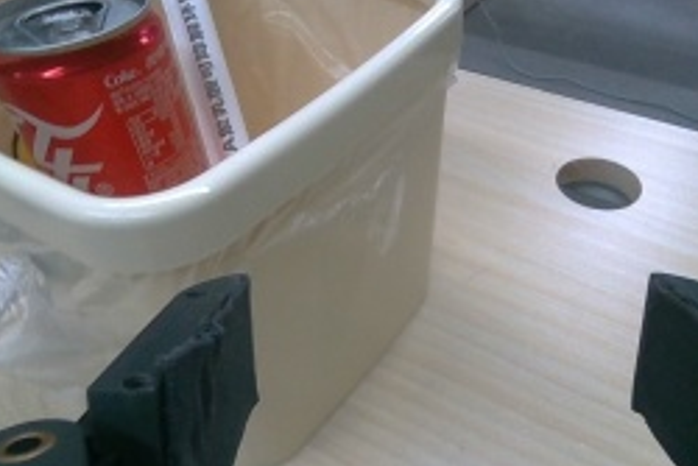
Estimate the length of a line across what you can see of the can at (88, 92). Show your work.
Actual size ≈ 5.1 cm
Edges: (14, 117), (173, 64)
Size in the image = √((173 − 14)² + (117 − 64)²) = 168 px
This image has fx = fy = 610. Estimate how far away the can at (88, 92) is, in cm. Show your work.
Depth = focal length × actual size ÷ size in the image = 610 × 5.1 ÷ 168 = 18.5 cm
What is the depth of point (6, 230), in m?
0.165
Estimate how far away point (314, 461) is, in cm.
24.8
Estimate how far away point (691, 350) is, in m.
0.083
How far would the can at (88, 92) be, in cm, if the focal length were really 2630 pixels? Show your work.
Depth = focal length × actual size ÷ size in the image = 2630 × 5.1 ÷ 168 = 79.8 cm
